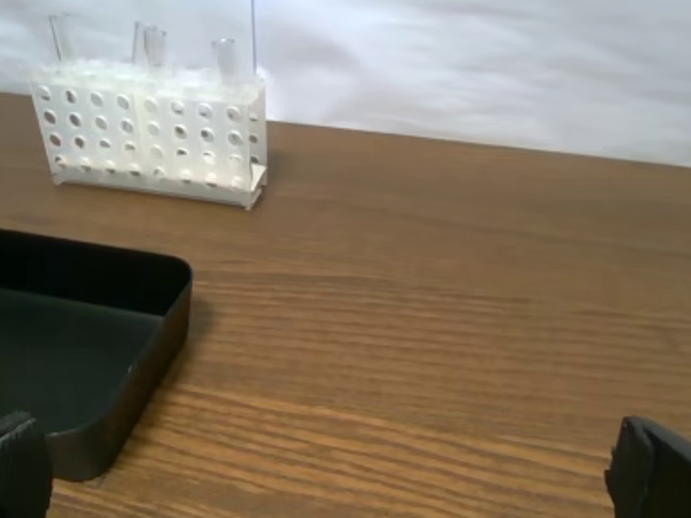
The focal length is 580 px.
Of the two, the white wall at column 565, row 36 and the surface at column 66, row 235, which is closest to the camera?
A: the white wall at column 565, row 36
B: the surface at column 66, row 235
B

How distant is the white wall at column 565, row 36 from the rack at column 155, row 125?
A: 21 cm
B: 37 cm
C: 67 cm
B

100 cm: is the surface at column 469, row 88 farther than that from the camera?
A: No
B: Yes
A

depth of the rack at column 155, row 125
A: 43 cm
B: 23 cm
A

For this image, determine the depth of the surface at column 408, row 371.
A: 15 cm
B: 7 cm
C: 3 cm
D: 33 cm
D

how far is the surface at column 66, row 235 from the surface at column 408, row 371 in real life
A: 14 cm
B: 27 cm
B

